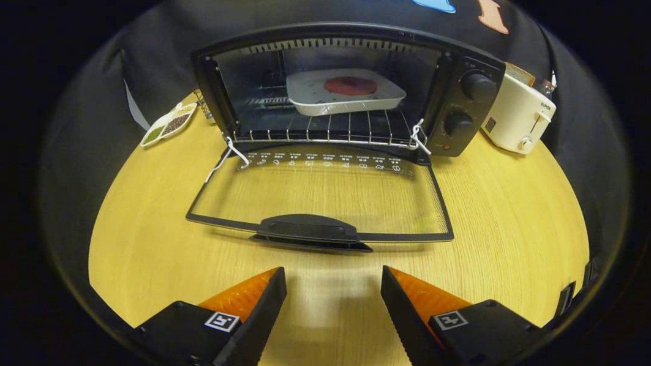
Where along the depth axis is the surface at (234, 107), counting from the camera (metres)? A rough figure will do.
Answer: 0.22 meters.
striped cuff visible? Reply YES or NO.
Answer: NO.
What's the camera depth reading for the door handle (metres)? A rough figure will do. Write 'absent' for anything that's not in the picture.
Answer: 0.15 meters.
